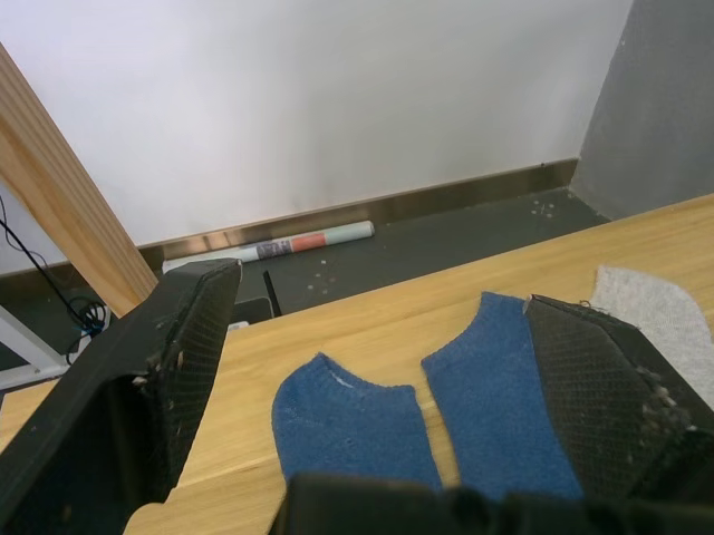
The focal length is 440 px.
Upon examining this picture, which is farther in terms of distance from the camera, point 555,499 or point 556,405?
point 556,405

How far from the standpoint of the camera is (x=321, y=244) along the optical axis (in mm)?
1090

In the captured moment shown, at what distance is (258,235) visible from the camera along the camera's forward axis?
103.9cm

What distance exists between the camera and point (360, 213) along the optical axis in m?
1.06

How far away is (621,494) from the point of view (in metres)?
0.07

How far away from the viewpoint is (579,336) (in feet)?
0.27

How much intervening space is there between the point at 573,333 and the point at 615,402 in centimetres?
1.6

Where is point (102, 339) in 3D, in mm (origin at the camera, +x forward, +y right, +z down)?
(65, -38, 10)

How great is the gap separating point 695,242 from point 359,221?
2.756 feet

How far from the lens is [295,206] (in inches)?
39.79

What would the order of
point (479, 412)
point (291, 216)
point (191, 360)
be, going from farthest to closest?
point (291, 216), point (479, 412), point (191, 360)

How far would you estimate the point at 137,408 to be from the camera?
61mm

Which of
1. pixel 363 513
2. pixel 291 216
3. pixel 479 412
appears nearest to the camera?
pixel 363 513

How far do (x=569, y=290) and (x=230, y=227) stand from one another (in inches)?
34.13

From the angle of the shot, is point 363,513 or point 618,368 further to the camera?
point 618,368

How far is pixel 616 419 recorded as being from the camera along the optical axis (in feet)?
0.23

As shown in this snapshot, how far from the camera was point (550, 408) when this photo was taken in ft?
0.30

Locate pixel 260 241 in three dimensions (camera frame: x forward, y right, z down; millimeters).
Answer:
(1051, -229, -67)

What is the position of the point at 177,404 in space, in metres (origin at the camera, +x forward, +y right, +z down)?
(0.066, -0.027, 0.020)

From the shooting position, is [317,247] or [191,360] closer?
[191,360]

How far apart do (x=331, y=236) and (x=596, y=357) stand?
3.290 feet

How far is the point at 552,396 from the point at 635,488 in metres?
0.03
